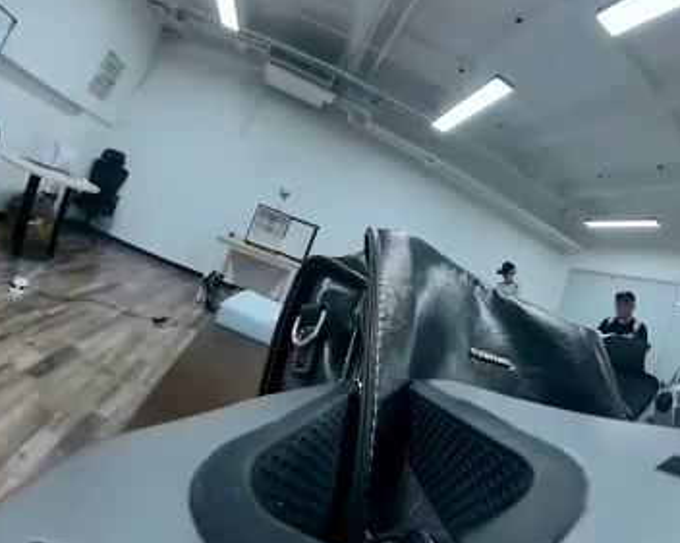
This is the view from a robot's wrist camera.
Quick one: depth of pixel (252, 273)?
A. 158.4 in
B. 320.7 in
A
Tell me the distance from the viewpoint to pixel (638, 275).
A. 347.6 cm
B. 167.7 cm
A
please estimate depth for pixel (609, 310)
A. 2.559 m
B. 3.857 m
B
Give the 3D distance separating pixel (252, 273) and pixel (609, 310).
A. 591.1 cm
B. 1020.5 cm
A
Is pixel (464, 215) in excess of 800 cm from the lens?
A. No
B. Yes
A
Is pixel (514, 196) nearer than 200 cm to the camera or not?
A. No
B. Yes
A
